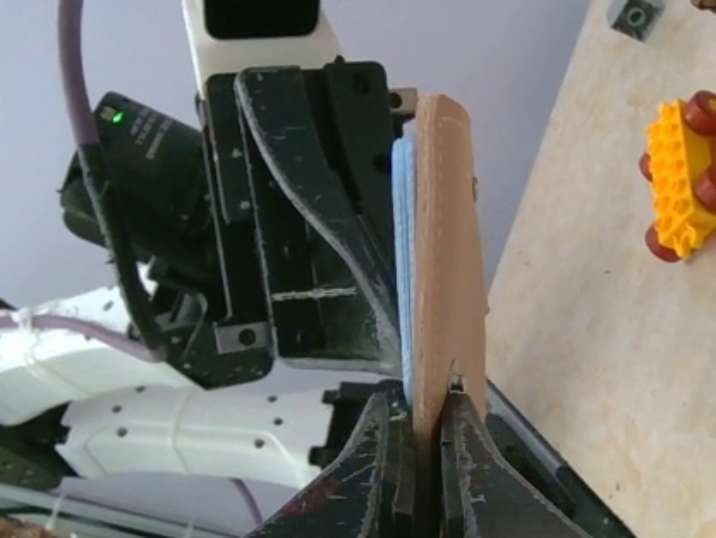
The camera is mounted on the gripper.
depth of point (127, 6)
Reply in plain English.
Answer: 772 mm or so.
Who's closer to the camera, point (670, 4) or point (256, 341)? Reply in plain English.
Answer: Going with point (256, 341).
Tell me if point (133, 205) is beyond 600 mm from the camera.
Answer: no
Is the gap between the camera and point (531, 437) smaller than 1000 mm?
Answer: yes
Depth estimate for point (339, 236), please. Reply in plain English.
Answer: Close to 224 mm.
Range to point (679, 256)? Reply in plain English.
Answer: Point (679, 256) sits about 417 mm away.
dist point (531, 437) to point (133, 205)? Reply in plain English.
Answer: Roughly 367 mm.
